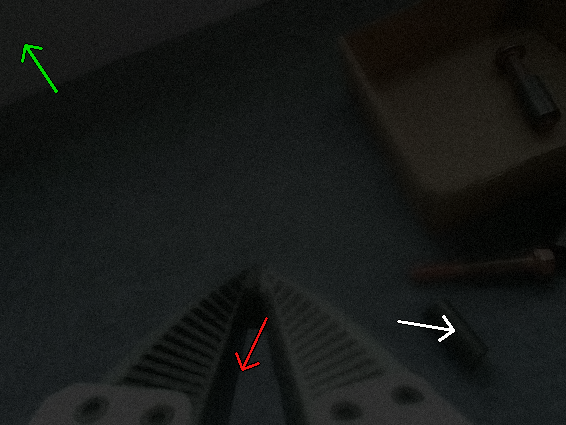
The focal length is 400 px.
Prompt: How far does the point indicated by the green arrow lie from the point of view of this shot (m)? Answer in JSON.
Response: {"answer_m": 0.451}

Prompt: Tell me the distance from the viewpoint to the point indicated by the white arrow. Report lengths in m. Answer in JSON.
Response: {"answer_m": 0.210}

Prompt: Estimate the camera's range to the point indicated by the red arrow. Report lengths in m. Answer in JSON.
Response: {"answer_m": 0.251}

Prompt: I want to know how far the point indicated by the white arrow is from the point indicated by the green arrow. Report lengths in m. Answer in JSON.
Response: {"answer_m": 0.515}

